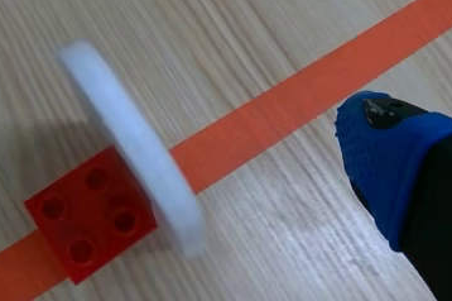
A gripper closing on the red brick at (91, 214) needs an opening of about 3.6 centimetres.
